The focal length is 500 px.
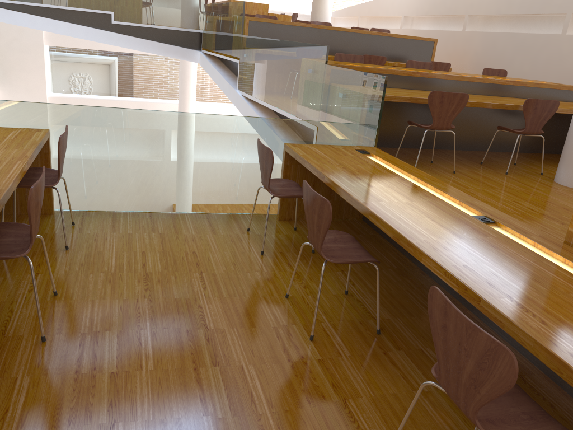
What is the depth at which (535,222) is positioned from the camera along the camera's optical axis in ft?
10.7

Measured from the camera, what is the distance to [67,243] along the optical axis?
3.11 metres

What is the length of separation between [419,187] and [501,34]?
6041 millimetres

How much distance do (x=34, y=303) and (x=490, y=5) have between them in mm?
8055

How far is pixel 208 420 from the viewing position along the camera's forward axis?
6.00 ft

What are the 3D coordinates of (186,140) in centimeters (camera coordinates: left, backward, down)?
(73, -364, -55)

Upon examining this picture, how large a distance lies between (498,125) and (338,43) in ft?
10.1

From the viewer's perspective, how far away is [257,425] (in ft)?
6.01

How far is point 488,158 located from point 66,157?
4.04 metres

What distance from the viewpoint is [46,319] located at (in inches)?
91.6

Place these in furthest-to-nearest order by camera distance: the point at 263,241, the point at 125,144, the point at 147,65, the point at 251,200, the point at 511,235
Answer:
1. the point at 147,65
2. the point at 251,200
3. the point at 125,144
4. the point at 263,241
5. the point at 511,235

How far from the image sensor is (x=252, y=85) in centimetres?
677

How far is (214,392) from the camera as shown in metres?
1.97

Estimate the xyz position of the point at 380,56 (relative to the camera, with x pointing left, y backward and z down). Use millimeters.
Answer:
(-1342, -7104, -2271)

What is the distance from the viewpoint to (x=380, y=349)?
7.79 feet

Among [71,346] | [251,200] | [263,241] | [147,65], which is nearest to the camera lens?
[71,346]

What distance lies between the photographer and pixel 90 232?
331cm

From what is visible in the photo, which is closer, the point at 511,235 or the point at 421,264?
the point at 511,235

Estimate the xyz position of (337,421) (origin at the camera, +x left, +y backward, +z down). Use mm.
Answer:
(-193, -1893, 787)

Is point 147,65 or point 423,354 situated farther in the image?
point 147,65

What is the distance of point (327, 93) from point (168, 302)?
112 inches

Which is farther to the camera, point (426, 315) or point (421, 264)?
point (421, 264)

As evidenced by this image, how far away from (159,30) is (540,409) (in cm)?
941
